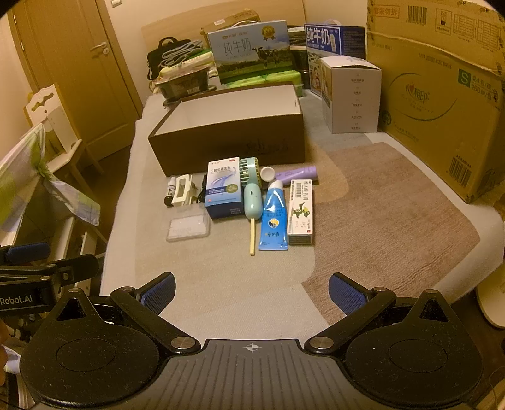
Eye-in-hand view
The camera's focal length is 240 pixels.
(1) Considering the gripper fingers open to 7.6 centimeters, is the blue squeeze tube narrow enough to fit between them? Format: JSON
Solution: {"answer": true}
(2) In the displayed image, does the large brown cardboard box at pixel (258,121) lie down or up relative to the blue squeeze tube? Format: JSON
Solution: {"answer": "up"}
